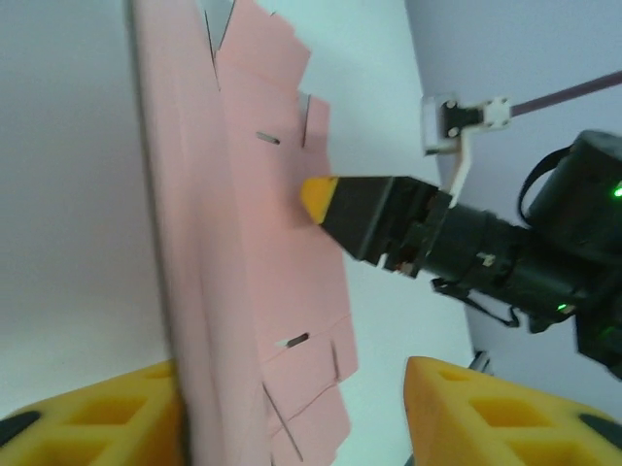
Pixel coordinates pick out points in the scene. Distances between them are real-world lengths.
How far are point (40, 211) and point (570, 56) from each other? About 717 mm
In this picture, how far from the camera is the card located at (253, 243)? About 253 mm
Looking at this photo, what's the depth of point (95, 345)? About 169 mm
